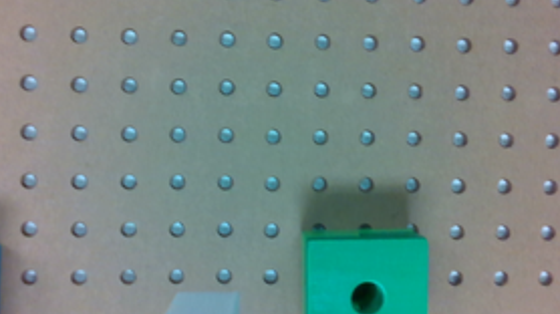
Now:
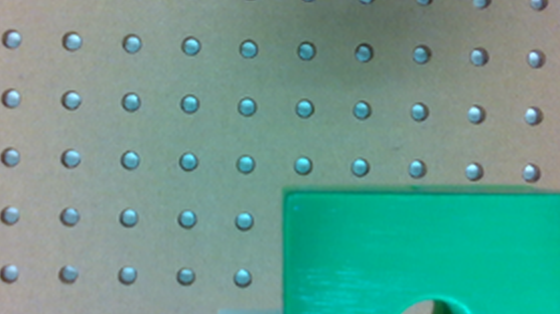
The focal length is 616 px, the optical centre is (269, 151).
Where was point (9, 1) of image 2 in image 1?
[76, 101]
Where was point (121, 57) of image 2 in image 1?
[170, 145]
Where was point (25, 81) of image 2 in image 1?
[91, 167]
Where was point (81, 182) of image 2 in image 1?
[138, 248]
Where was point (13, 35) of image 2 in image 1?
[79, 129]
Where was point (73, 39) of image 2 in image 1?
[130, 131]
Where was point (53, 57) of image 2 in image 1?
[115, 146]
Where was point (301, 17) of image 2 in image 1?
[315, 110]
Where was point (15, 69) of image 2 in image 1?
[82, 157]
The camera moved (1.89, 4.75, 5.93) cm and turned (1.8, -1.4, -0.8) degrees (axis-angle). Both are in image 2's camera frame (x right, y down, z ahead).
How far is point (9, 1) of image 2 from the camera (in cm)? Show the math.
In image 1: (76, 101)
Lens distortion: small
Corrected for the turn = (76, 101) rotated by (-1.8, 1.4, 0.8) degrees = (93, 118)
Shift in y = 118 - 1 = 117 px
Pixels from centre = 118 - 151 = -33 px
Depth = (focal length · move down - pixels from centre · move ahead) / shift = (616 · 4.75 - (-33) · 5.93) / 117 = (2926 - (-195.69)) / 117 = 3121.69 / 117 = 26.7 cm
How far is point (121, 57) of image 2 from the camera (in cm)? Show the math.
In image 1: (170, 145)
Lens distortion: small
Corrected for the turn = (170, 145) rotated by (-1.8, 1.4, 0.8) degrees = (185, 163)
Shift in y = 163 - 57 = 106 px
Pixels from centre = 163 - 151 = 12 px
Depth = (focal length · move down - pixels from centre · move ahead) / shift = (616 · 4.75 - 12 · 5.93) / 106 = (2926 - 71.16) / 106 = 2854.84 / 106 = 26.9 cm
